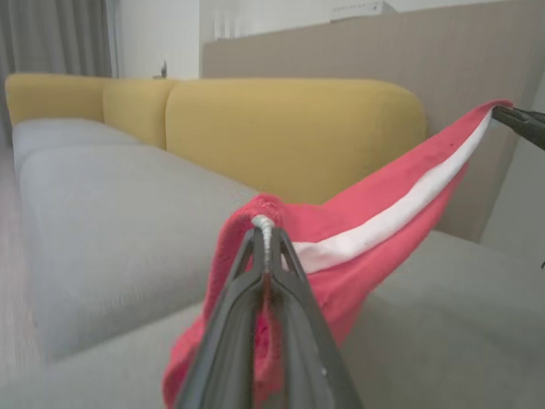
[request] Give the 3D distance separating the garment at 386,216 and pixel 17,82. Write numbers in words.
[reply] two hundred seventy-four centimetres
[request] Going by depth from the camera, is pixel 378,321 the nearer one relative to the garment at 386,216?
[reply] no
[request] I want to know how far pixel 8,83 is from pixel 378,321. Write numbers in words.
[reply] two hundred seventy-six centimetres
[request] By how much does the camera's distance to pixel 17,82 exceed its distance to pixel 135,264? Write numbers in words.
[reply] one hundred fifty centimetres
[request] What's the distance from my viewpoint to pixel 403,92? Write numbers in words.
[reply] seventy centimetres
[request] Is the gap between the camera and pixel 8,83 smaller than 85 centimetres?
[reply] no
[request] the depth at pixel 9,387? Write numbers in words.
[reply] twenty-one centimetres
